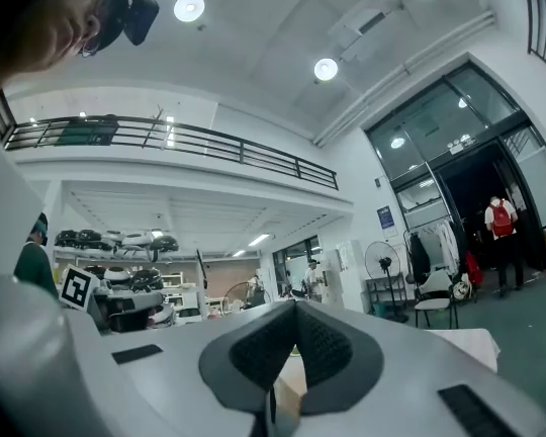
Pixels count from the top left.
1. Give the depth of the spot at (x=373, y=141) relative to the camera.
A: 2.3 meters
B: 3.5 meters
B: 3.5 meters
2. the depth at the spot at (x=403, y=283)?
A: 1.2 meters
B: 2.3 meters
B: 2.3 meters
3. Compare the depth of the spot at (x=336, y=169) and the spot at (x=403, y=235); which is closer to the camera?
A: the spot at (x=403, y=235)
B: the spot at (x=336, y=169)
A: the spot at (x=403, y=235)
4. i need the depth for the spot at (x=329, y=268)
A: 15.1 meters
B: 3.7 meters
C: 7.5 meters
B: 3.7 meters
